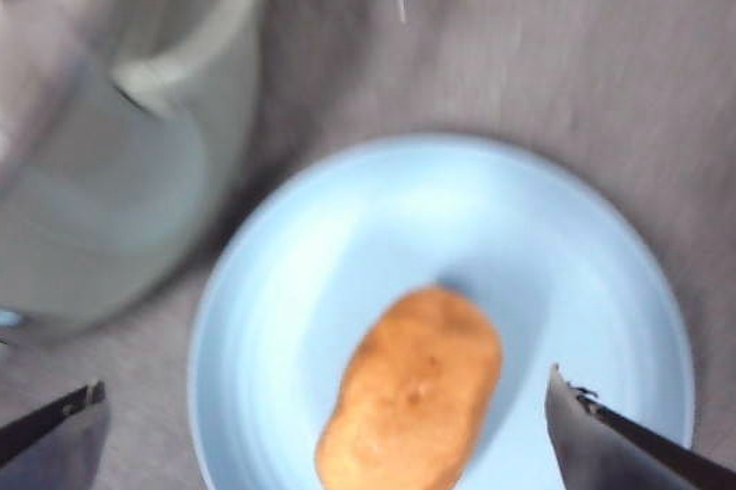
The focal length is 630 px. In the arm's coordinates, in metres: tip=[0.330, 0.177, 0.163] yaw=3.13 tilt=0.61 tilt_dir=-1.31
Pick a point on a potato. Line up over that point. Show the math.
Potato: pixel (412, 406)
Spot straight below the gripper: (379, 405)
Offset right in the image ~ 0.012 m
Offset up in the image ~ -0.001 m
Image right, in the arm's axes = (cos(yaw), sin(yaw)) = (cos(3.13), sin(3.13)) = (-1.000, 0.012)
Image up, in the arm's axes = (-sin(yaw), cos(yaw)) = (-0.012, -1.000)
Move = offset right * image right + offset up * image up = 0.012 * (-1.000, 0.012) + (-0.001) * (-0.012, -1.000) = (-0.012, 0.001) m
Goal = tip + move = (0.330, 0.177) + (-0.012, 0.001) = (0.318, 0.178) m
Length of the move = sqrt((-0.012)**2 + 0.001**2) = 0.012 m
Lined up before moving (within 0.02 m)? 0.012 < 0.02, so yes
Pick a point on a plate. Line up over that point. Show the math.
Plate: pixel (295, 294)
Spot straight below the gripper: (379, 405)
Offset right in the image ~ -0.044 m
Offset up in the image ~ 0.049 m
Image right, in the arm's axes = (cos(yaw), sin(yaw)) = (cos(3.13), sin(3.13)) = (-1.000, 0.012)
Image up, in the arm's axes = (-sin(yaw), cos(yaw)) = (-0.012, -1.000)
Move = offset right * image right + offset up * image up = -0.044 * (-1.000, 0.012) + 0.049 * (-0.012, -1.000) = (0.043, -0.050) m
Goal = tip + move = (0.330, 0.177) + (0.043, -0.050) = (0.373, 0.127) m
Length of the move = sqrt(0.043**2 + (-0.050)**2) = 0.066 m
Lined up before moving (within 0.02 m)? 0.066 >= 0.02, so no
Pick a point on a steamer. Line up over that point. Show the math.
Steamer: pixel (154, 153)
Spot straight below the gripper: (379, 405)
Offset right in the image ~ -0.077 m
Offset up in the image ~ 0.086 m
Image right, in the arm's axes = (cos(yaw), sin(yaw)) = (cos(3.13), sin(3.13)) = (-1.000, 0.012)
Image up, in the arm's axes = (-sin(yaw), cos(yaw)) = (-0.012, -1.000)
Move = offset right * image right + offset up * image up = -0.077 * (-1.000, 0.012) + 0.086 * (-0.012, -1.000) = (0.076, -0.087) m
Goal = tip + move = (0.330, 0.177) + (0.076, -0.087) = (0.406, 0.090) m
Length of the move = sqrt(0.076**2 + (-0.087)**2) = 0.116 m
Lined up before moving (within 0.02 m)? 0.116 >= 0.02, so no
